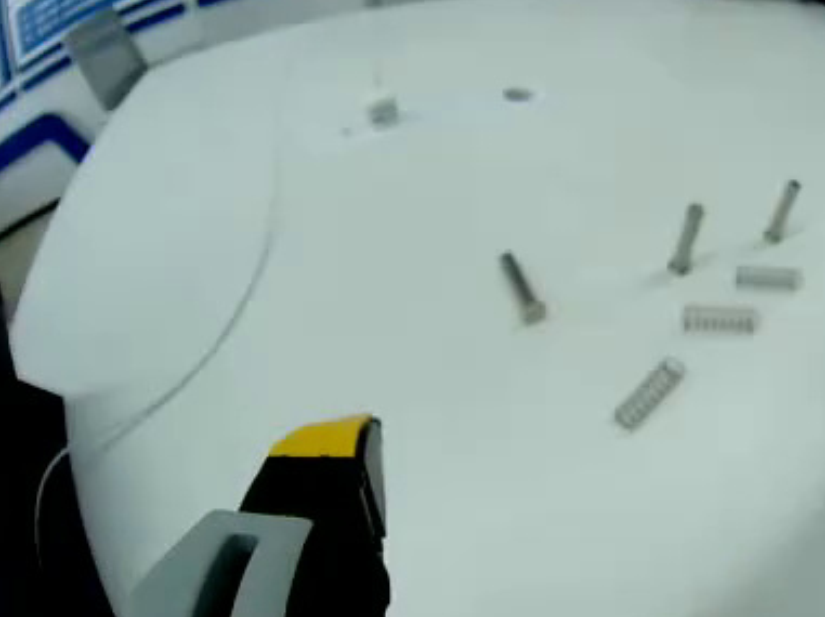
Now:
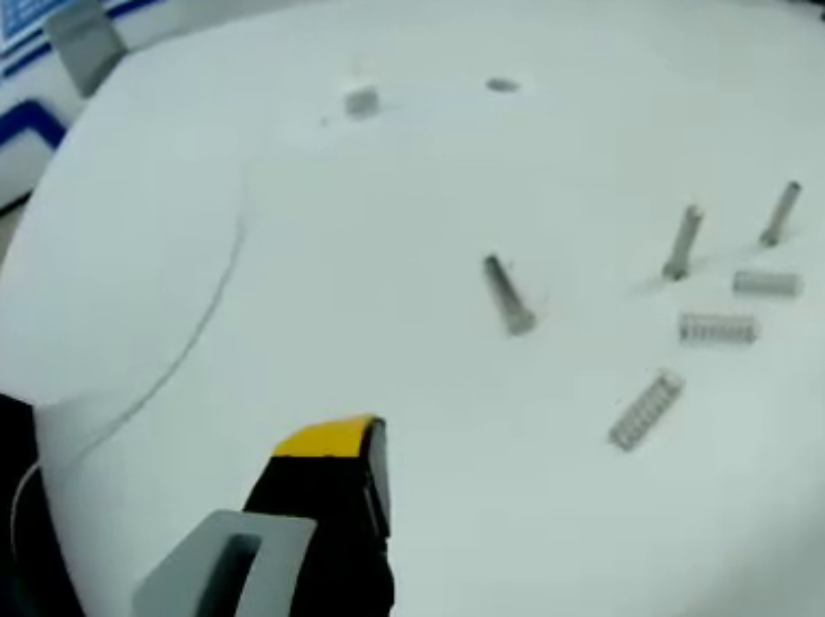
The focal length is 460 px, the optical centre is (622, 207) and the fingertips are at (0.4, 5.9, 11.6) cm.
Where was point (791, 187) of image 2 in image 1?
[790, 185]
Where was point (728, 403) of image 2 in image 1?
[730, 391]
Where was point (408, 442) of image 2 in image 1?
[411, 436]
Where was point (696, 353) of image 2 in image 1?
[698, 344]
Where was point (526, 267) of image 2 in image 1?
[537, 263]
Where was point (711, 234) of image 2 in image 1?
[713, 231]
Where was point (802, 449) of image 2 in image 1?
[801, 436]
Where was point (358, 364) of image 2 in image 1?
[376, 359]
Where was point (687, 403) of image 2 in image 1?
[689, 390]
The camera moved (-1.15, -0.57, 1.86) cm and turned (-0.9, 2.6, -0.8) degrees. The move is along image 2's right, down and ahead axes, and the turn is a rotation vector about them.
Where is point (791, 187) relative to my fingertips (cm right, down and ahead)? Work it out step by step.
Match in image 1: (790, 185)
Lens distortion: small
Corrected for the turn = (790, 185) rotated by (0.9, -2.6, 0.8) degrees = (767, 180)
Shift in x = 767 − 791 = -24 px
Pixels from centre = 767 − 622 = 145 px
Depth = (focal length × move right − pixels from centre × move ahead) ÷ shift = (460 × (-1.15) − 145 × 1.86) ÷ (-24) = (-529 − 269.7) ÷ (-24) = -798.7 ÷ (-24) = 33.3 cm
Right of the camera ≈ 12.8 cm
Down from the camera ≈ -1.6 cm
Offset = (right, down, depth) − fingertips = (12.8, -1.6, 33.3) − (0.4, 5.9, 11.6) = (12.4, -7.5, 21.7) cm
Between the fingers? no
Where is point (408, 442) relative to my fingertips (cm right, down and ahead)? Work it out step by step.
Match in image 1: (411, 436)
Lens distortion: too large to triangulate
Depth ≈ 19.5 cm
Right of the camera ≈ -11.0 cm
Down from the camera ≈ 12.0 cm
Offset = (right, down, depth) − fingertips = (-11.0, 12.0, 19.5) − (0.4, 5.9, 11.6) = (-11.4, 6.1, 7.9) cm
Between the fingers? no
